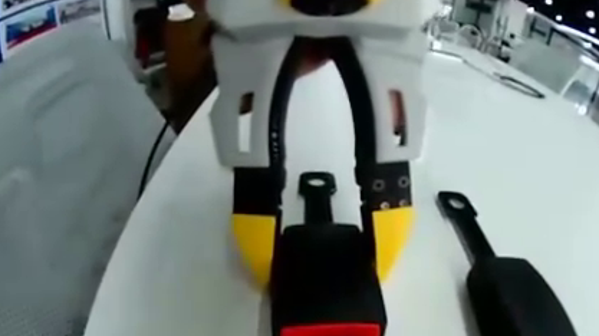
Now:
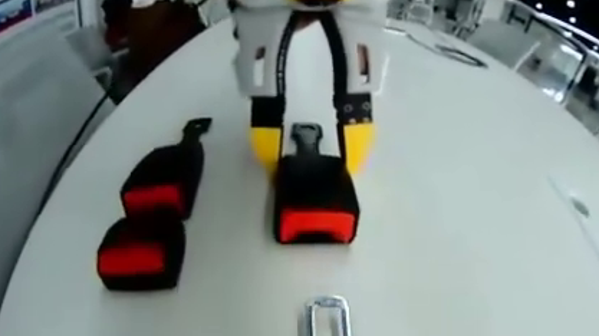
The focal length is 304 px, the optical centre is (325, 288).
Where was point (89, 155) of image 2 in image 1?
[156, 211]
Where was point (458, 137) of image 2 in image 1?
[577, 208]
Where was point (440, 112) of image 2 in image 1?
[551, 173]
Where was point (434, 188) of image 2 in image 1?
[586, 288]
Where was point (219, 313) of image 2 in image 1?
out of view
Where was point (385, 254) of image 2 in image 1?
out of view
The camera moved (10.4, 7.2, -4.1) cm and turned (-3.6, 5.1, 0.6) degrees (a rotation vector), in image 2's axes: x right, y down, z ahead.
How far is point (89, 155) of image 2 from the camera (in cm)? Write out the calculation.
Match in image 1: (156, 211)
Lens distortion: too large to triangulate
Depth ≈ 23.1 cm
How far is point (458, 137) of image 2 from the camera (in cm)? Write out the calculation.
Match in image 1: (577, 208)
Lens distortion: too large to triangulate
Depth ≈ 31.0 cm
